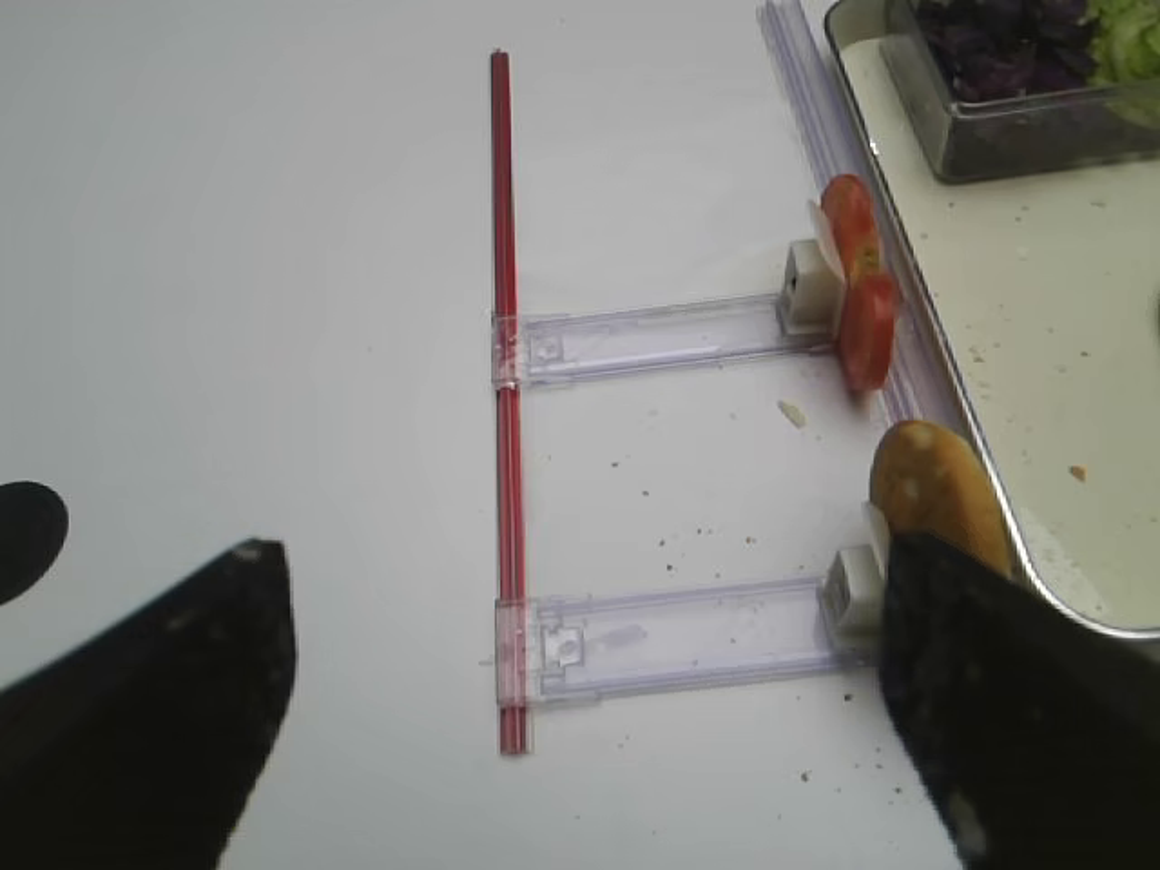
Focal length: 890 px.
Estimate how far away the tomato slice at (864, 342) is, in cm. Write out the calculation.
Real span ≈ 4.6 cm
Edge pixels: (859, 391), (873, 274)
Apparent span = √((873 − 859)² + (391 − 274)²) = 118 px
Distance = focal length × real span / apparent span = 890 × 4.6 / 118 = 34.7 cm
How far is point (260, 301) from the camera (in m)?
0.444
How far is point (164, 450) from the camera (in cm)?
40.1
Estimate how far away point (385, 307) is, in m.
0.434
